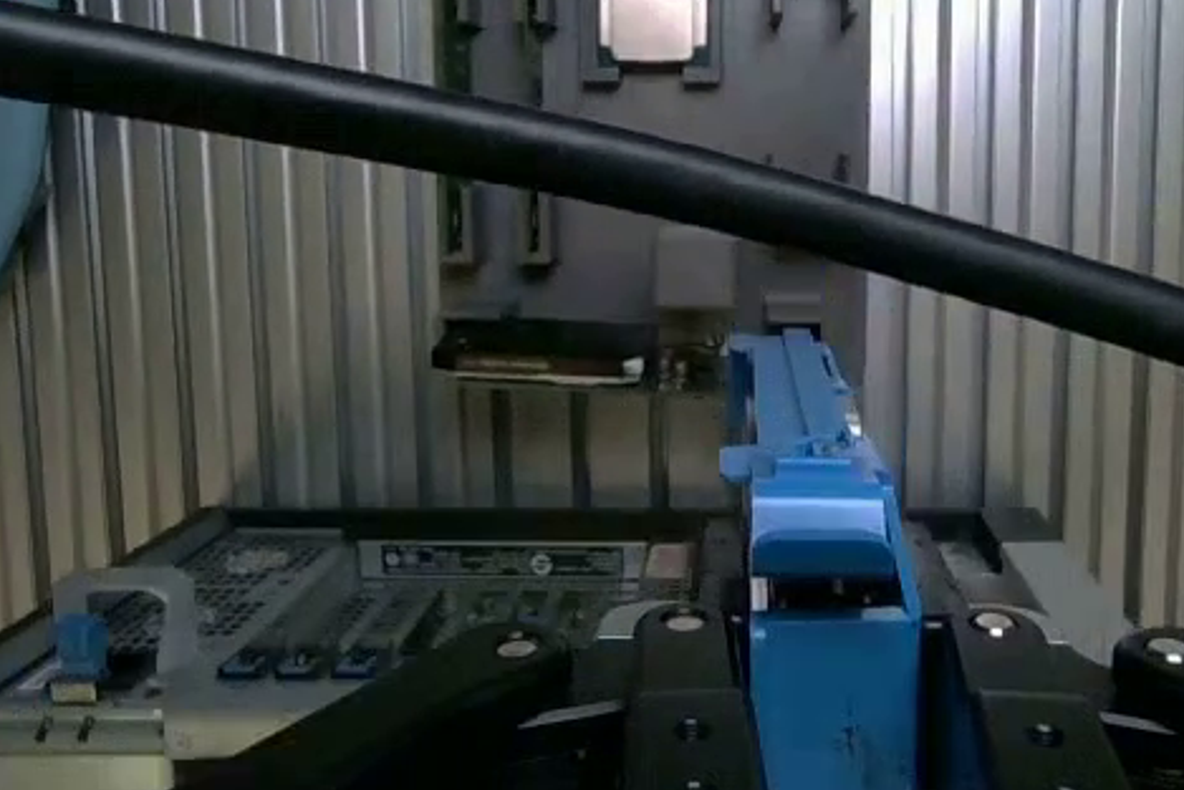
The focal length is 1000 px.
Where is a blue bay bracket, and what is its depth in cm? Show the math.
Location: (831, 574)
Endpoints: (754, 584), (909, 563)
Size in pixels = sqrt((909 - 754)^2 + (584 - 563)^2) = 156 px
Physical size: about 1.9 cm
Depth = focal length * physical size / size in pixels = 1000 * 1.9 / 156 = 12.2 cm
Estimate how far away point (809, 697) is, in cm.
11.6
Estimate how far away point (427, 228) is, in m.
0.48
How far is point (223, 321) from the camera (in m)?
0.49
